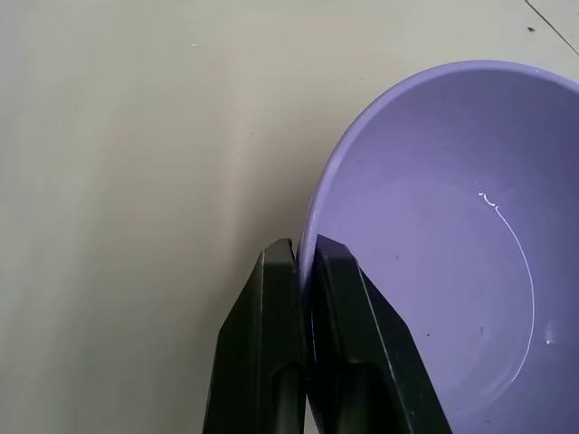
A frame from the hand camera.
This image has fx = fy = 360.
(1) What's the depth to point (446, 273)? A rough figure will do. Tell me briefly.
Solution: 13 cm.
(2) Work out how far point (487, 110) is from the camera's viewpoint. A rough figure will do. Tell me briefly.
Solution: 11 cm.
(3) Which has the larger depth value, point (234, 159) or point (100, 346)? Answer in a sentence.
Solution: Point (234, 159) is further.
